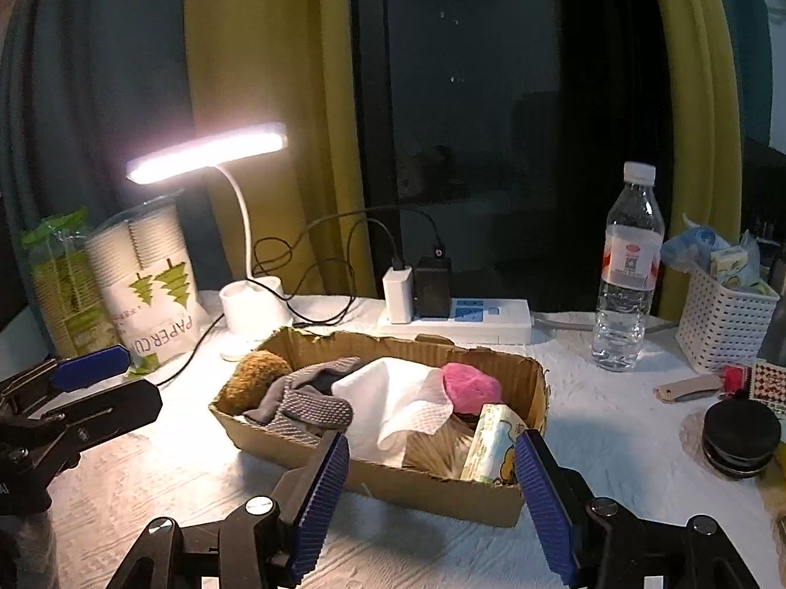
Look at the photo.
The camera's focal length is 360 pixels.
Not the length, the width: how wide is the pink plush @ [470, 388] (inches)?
about 1.7 inches

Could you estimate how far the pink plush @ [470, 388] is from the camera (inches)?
about 10.5 inches

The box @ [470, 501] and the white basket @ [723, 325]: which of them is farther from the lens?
the white basket

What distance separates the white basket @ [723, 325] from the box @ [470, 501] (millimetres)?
about 337 millimetres

